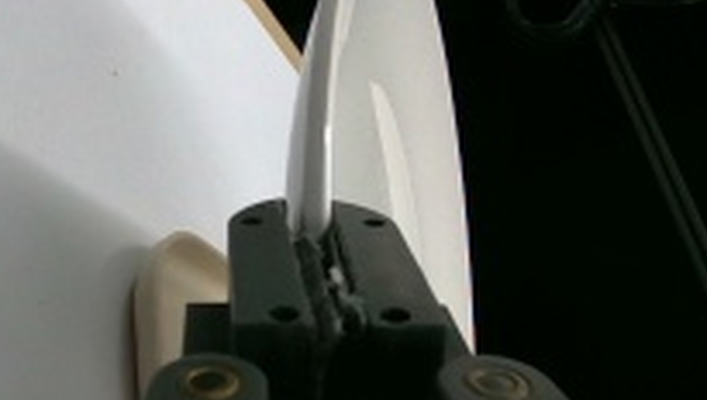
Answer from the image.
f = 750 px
What is the distance between the camera and the spot at (674,143)?
(A) 124 cm
(B) 75 cm
(C) 27 cm
(D) 45 cm

A

What is the distance between the camera and the spot at (581,201)?
(A) 126 cm
(B) 61 cm

A

What is the distance between the camera and the spot at (115,43)?
(A) 8 cm
(B) 12 cm
(C) 29 cm
(D) 18 cm

C

What is the distance between the camera and the spot at (570,36)?
(A) 44 cm
(B) 129 cm
(C) 75 cm

B

